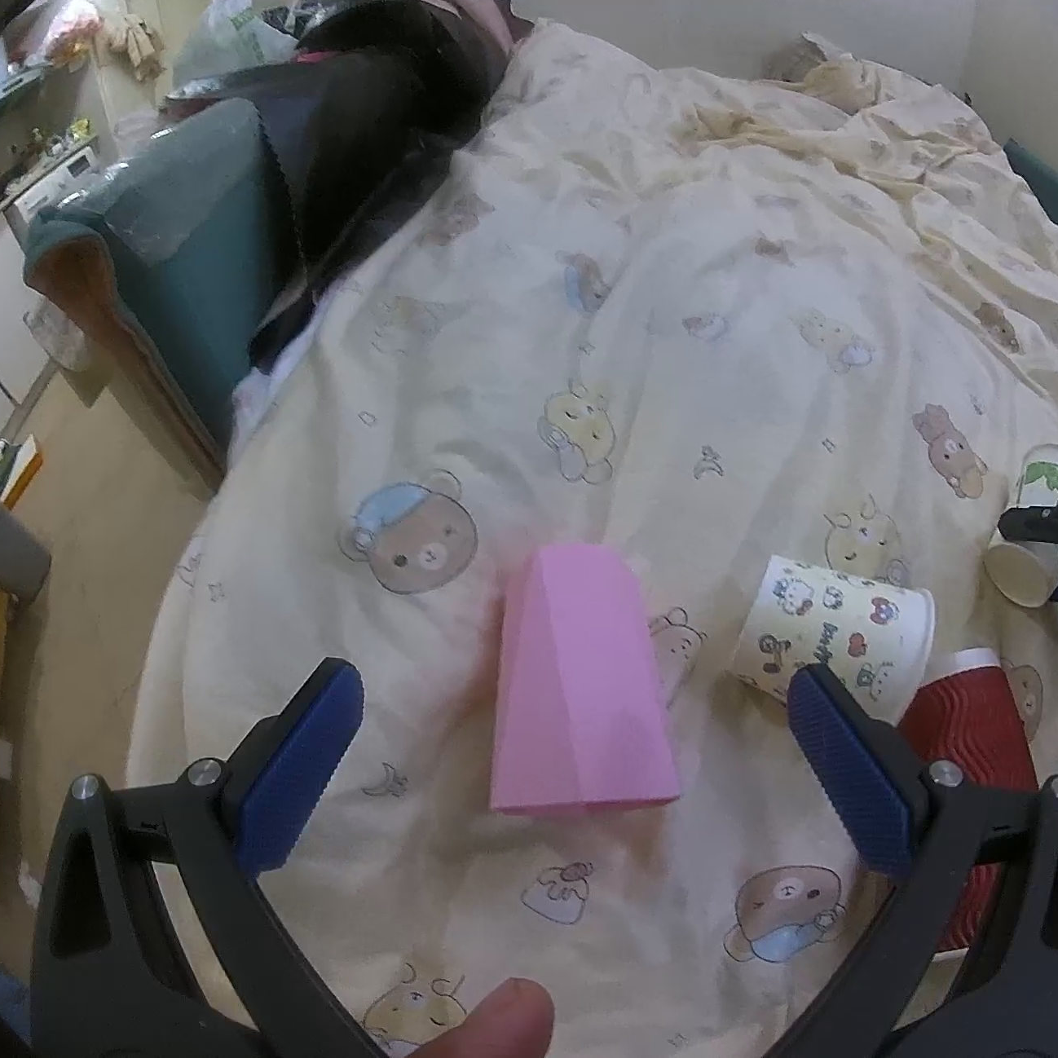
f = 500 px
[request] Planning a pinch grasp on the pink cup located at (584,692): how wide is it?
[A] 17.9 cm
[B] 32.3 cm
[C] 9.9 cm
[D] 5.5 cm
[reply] [D]
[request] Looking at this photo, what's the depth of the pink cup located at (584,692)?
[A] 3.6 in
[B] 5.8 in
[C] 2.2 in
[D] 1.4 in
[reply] [B]
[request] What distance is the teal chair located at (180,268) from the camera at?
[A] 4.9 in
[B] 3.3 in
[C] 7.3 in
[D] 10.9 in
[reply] [C]
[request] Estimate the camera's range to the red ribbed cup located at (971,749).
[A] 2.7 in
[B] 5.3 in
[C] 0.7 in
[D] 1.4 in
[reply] [B]
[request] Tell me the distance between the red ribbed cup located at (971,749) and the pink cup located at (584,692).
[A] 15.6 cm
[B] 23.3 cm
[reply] [A]
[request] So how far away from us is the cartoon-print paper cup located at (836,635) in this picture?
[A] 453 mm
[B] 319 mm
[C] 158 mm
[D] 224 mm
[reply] [C]
